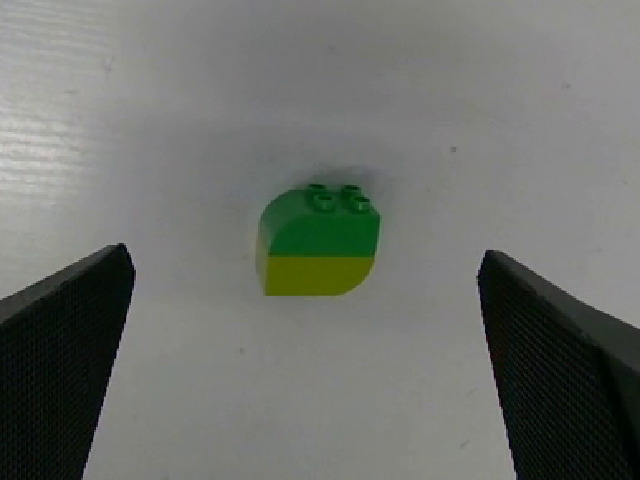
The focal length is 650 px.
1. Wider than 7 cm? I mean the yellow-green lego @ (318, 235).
no
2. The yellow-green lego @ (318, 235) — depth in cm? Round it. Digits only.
27
